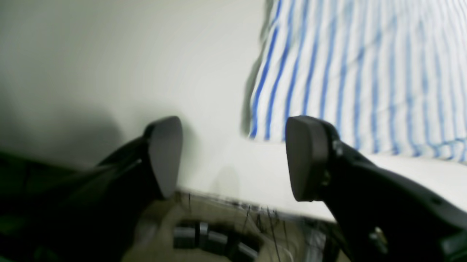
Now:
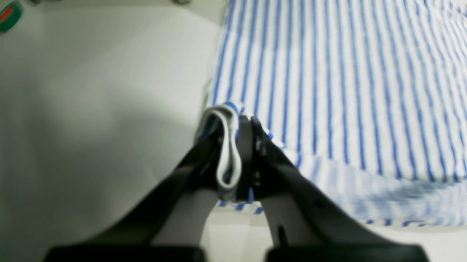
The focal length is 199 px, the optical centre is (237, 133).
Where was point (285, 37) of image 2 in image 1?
out of view
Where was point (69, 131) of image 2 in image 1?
out of view
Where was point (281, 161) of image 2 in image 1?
on the gripper
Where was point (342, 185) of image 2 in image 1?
[401, 30]
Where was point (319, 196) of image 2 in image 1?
on the gripper
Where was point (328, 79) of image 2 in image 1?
out of view
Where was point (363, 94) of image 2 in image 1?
out of view
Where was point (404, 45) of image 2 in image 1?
out of view
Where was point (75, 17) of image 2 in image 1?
out of view
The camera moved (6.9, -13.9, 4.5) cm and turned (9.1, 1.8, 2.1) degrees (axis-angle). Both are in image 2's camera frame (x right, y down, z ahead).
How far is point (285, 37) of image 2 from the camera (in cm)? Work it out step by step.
Match in image 1: out of view, so can't triangulate
Estimated depth ≈ 26.5 cm
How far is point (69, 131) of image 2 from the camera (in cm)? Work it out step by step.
Match in image 1: out of view, so can't triangulate
Estimated depth ≈ 22.2 cm
